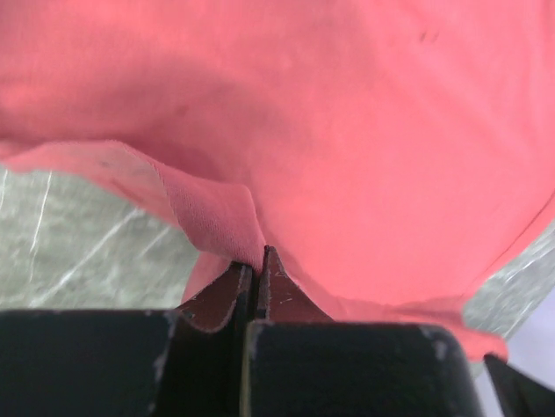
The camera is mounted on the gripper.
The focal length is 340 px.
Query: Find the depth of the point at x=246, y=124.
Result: approximately 26.4 cm
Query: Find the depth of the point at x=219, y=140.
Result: approximately 26.1 cm
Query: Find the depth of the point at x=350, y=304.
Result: approximately 41.4 cm
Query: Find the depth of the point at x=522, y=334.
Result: approximately 68.6 cm
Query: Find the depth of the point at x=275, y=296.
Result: approximately 8.9 cm
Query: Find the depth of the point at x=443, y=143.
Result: approximately 36.2 cm
